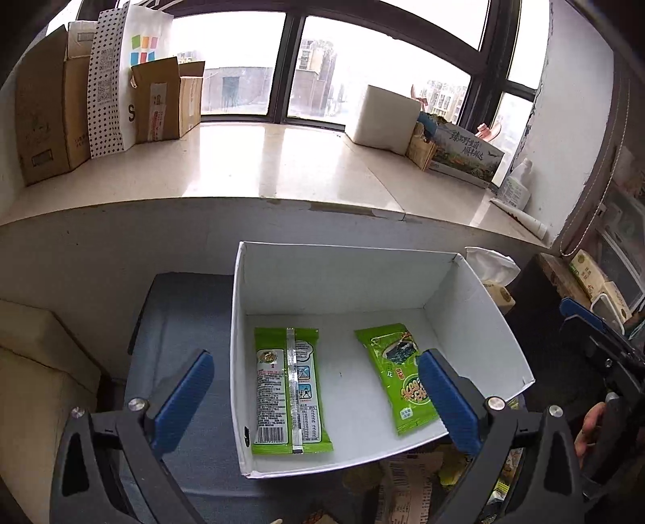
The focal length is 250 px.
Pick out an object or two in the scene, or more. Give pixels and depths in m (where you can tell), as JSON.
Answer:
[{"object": "beige cushion", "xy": [36, 367]}, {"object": "white open box", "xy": [363, 282], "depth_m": 0.304}]

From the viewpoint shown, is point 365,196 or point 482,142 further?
point 482,142

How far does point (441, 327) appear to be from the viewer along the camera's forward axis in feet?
1.110

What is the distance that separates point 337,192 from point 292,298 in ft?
0.540

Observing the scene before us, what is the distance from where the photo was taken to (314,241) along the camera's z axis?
13.60 inches

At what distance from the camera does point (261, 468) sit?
186 mm

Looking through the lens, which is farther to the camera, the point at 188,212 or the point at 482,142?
the point at 482,142

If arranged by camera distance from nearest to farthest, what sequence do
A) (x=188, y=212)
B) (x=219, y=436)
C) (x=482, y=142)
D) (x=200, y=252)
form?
(x=219, y=436)
(x=188, y=212)
(x=200, y=252)
(x=482, y=142)

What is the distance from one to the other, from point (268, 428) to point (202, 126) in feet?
2.397

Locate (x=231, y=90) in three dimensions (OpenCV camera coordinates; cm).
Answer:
(-27.4, -59.9, 58.1)

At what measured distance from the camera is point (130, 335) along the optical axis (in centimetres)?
43.1

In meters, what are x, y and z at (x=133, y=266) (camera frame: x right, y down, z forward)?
(-0.293, -0.021, 0.314)

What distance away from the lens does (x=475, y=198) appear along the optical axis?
1.725ft

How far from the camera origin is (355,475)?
192mm

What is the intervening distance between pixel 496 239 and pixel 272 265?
1.451 feet

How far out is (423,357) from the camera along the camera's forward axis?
0.341 feet

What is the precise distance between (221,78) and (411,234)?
0.739 m

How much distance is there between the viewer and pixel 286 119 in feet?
2.219
